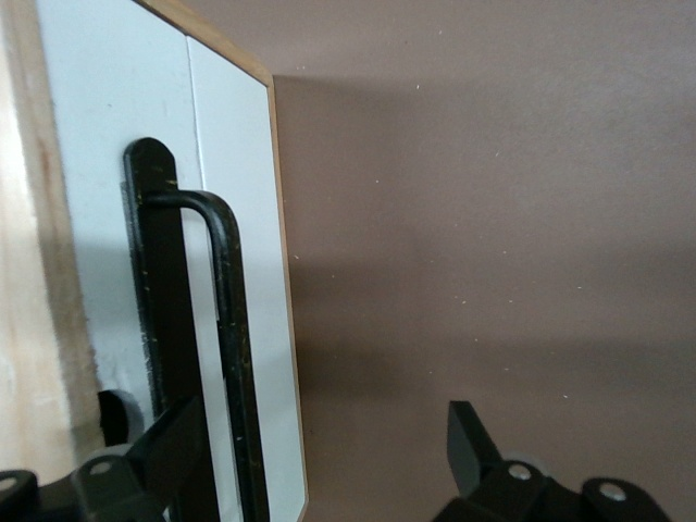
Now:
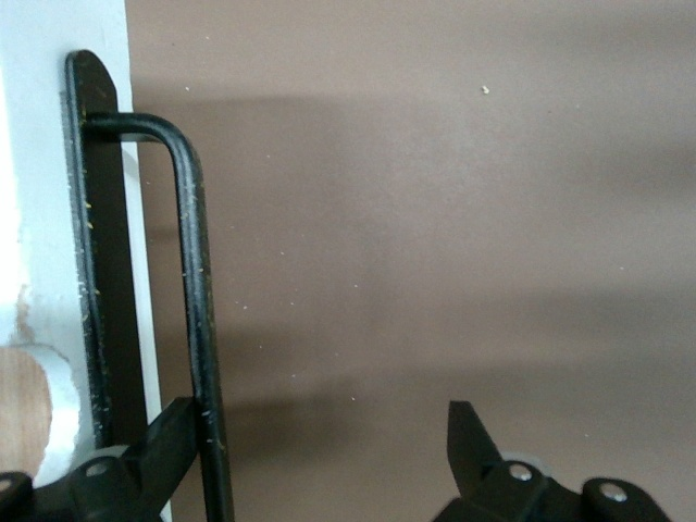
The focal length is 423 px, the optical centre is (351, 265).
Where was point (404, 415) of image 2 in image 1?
[618, 419]
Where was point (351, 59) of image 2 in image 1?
[597, 44]
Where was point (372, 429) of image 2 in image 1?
[582, 427]
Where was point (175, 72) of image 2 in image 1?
[407, 71]
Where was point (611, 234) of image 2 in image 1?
out of view
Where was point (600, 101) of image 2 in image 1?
out of view
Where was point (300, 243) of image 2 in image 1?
[524, 243]
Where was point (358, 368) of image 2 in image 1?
[573, 368]
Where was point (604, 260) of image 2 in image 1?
out of view
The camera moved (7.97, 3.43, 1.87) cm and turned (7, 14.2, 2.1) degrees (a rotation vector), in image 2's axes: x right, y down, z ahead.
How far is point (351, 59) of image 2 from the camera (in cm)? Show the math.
In image 1: (597, 44)
Lens distortion: small
Without the rotation = (597, 44) rotated by (-7, -14.2, -2.1) degrees = (458, 118)
Parallax in x = 458 - 351 = 107 px
Pixels from centre = 458 - 351 = 107 px
Depth = (focal length * move right - pixels from centre * move ahead) / parallax = (423 * 7.97 - 107 * 1.87) / 107 = (3371.31 - 200.09) / 107 = 3171.22 / 107 = 29.6 cm
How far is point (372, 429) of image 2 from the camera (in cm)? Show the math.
In image 1: (582, 427)
Lens distortion: small
Without the rotation = (582, 427) rotated by (-7, -14.2, -2.1) degrees = (474, 463)
Parallax in x = 474 - 372 = 102 px
Pixels from centre = 474 - 351 = 123 px
Depth = (focal length * move right - pixels from centre * move ahead) / parallax = (423 * 7.97 - 123 * 1.87) / 102 = (3371.31 - 230.01) / 102 = 3141.3 / 102 = 30.8 cm
